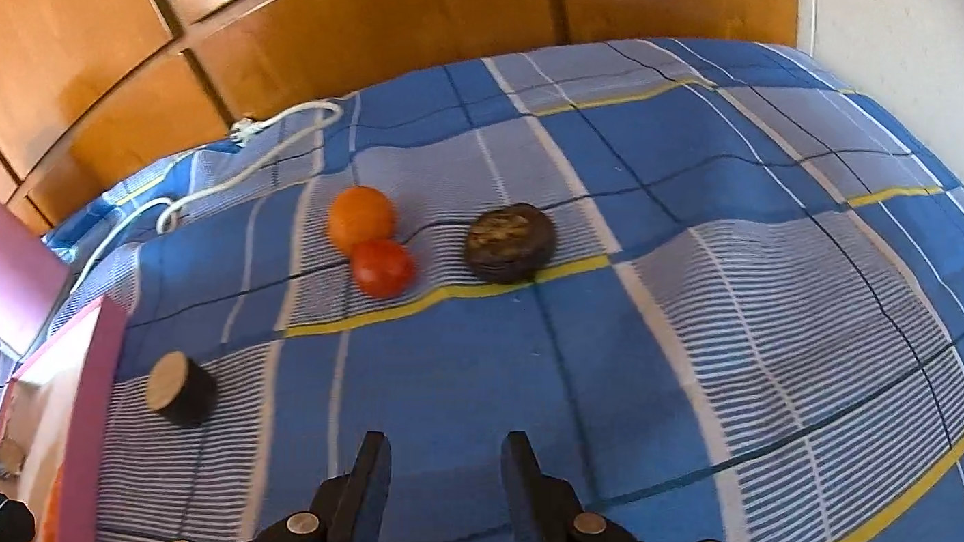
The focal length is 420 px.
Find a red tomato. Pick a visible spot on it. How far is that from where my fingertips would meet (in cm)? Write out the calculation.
Where the fingertips would meet: at (449, 446), depth ≈ 12.9 cm
Red tomato: at (384, 265), depth ≈ 19.4 cm
Forward = object depth - fingertip depth = 19.4 - 12.9 = 6.5 cm
Right of the fingertips ≈ -3.0 cm
Down from the fingertips ≈ -6.7 cm
Distance = √(forward² + right² + down²) = √(6.5² + (-3.0)² + (-6.7)²) = 9.8 cm
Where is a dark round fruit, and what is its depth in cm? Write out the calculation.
Location: (513, 241)
Opposite edges: (463, 256), (555, 233)
Size in pixels = √((555 - 463)² + (256 - 233)²) = 95 px
Real size ≈ 4.2 cm
Distance from the camera = focal length × real size / size in pixels = 420 × 4.2 / 95 = 18.6 cm
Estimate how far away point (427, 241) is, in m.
0.22
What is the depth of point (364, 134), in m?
0.31
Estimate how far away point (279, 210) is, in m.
0.27
